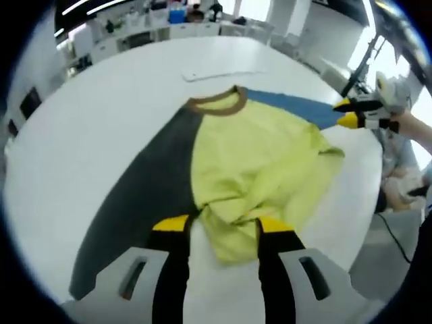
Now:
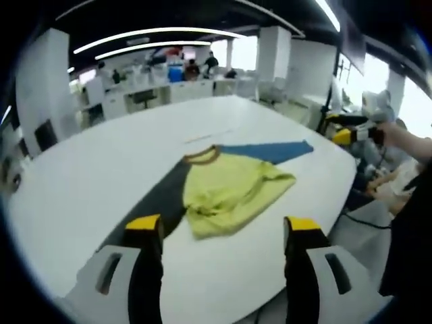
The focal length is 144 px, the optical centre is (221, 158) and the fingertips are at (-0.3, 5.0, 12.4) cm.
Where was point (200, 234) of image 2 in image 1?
[224, 257]
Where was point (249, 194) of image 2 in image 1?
[299, 178]
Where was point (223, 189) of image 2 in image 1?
[258, 163]
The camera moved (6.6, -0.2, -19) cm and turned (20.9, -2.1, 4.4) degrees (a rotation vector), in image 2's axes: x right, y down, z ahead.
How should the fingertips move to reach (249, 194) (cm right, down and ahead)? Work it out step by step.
Same point in image 1: (299, 178)
Lens distortion: too large to triangulate
Estimated depth ≈ 35.2 cm
Right of the camera ≈ 7.0 cm
Down from the camera ≈ 9.2 cm
From the fingertips = (right, down, depth) − fingertips = (7.0, 9.2, 35.2) − (-0.3, 5.0, 12.4) = (7.3, 4.2, 22.8) cm
Is that point where the fingertips would close? no
